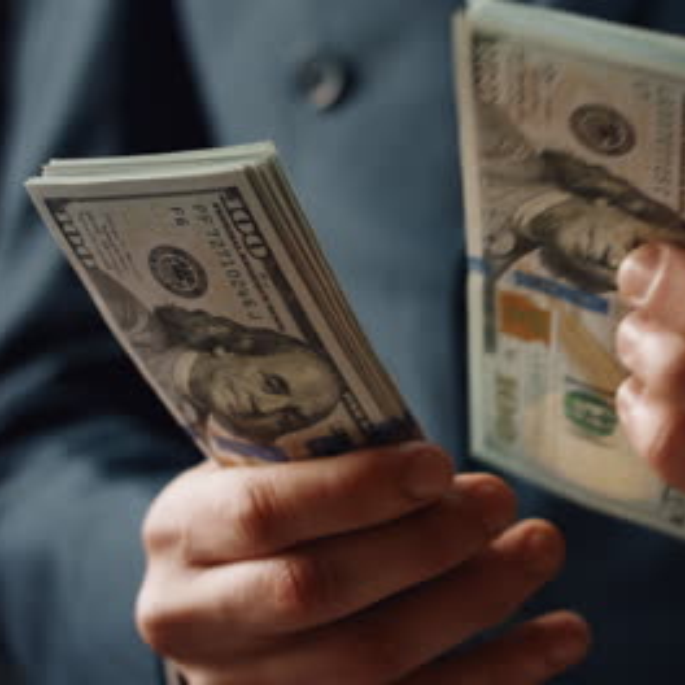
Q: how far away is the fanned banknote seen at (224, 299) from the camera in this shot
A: 0.428 meters.
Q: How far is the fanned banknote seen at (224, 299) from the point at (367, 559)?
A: 0.075 meters.
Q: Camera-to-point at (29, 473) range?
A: 0.609 meters.
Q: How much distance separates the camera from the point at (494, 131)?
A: 0.441 meters.
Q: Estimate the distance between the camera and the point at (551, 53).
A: 0.417 meters.
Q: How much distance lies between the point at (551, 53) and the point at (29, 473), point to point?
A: 0.288 meters.
